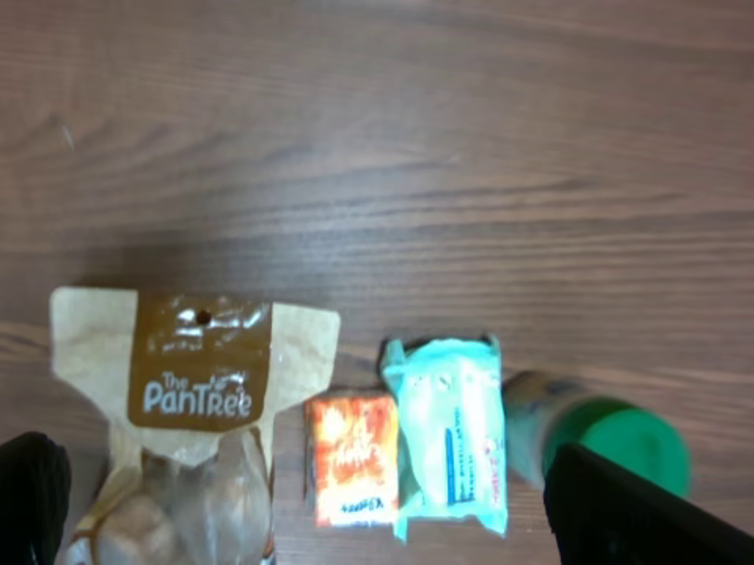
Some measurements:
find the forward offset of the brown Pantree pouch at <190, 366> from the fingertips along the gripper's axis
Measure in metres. 0.140 m
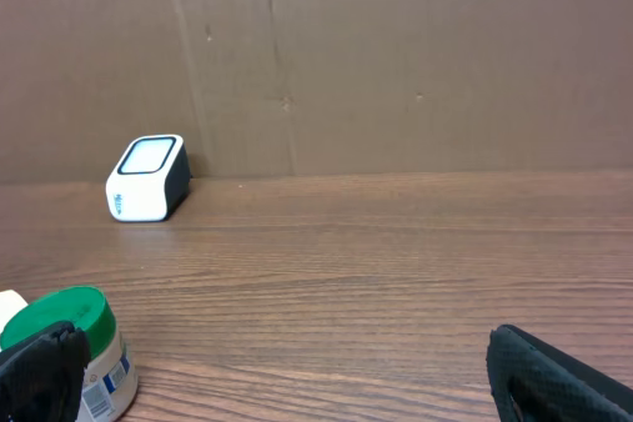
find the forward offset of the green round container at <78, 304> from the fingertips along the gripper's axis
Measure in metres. 0.148 m
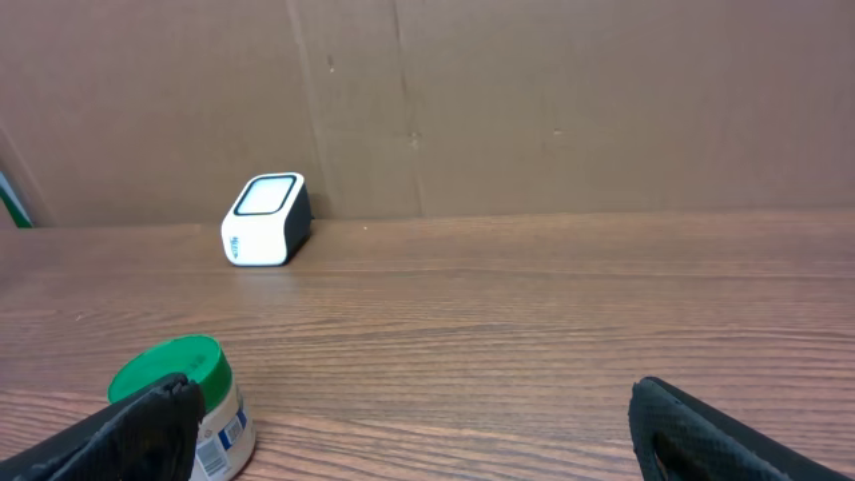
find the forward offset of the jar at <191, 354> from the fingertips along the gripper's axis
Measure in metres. 0.148 m
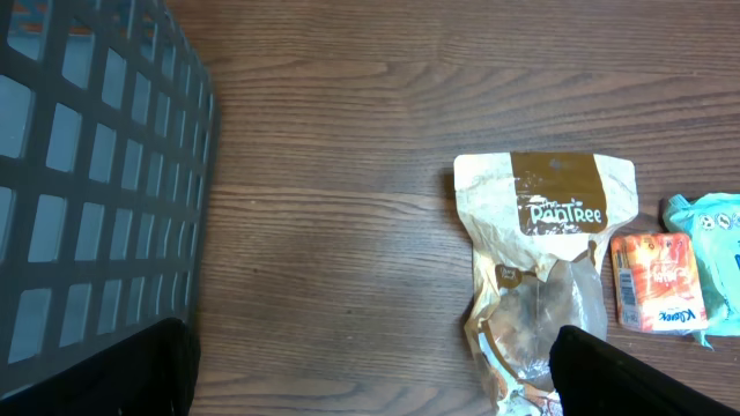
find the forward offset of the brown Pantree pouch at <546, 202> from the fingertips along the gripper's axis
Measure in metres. 0.178 m
